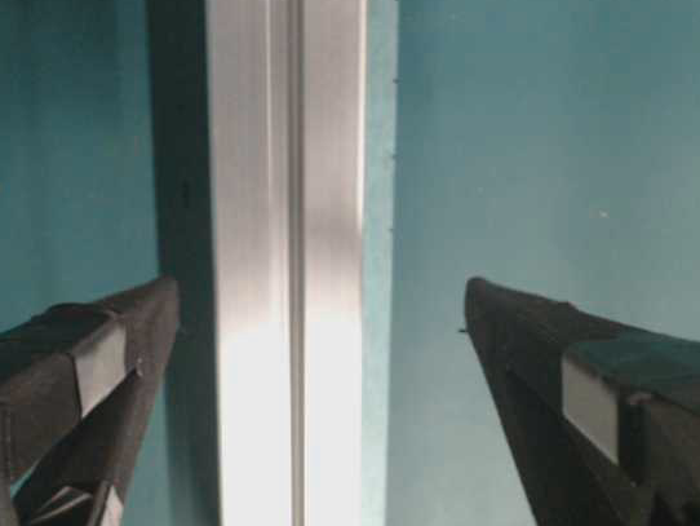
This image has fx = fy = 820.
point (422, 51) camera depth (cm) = 20.2
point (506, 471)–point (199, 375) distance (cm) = 9.1
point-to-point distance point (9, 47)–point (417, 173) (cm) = 10.5
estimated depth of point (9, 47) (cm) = 19.5
